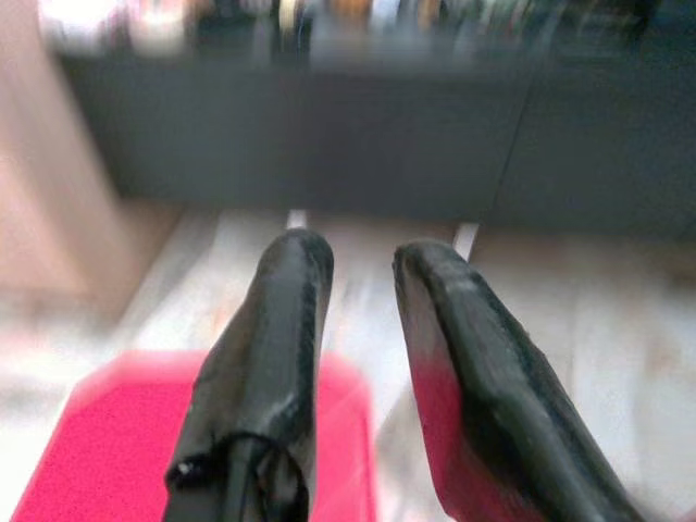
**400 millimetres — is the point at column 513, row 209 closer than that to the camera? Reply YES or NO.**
NO

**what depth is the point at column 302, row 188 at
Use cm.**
about 88.2 centimetres

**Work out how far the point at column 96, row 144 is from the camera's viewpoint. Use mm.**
about 860 millimetres

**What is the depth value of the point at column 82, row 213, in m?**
about 0.838 metres

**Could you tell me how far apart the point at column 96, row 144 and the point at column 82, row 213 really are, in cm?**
about 14.1 centimetres

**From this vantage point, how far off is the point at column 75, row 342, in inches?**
about 38.3 inches

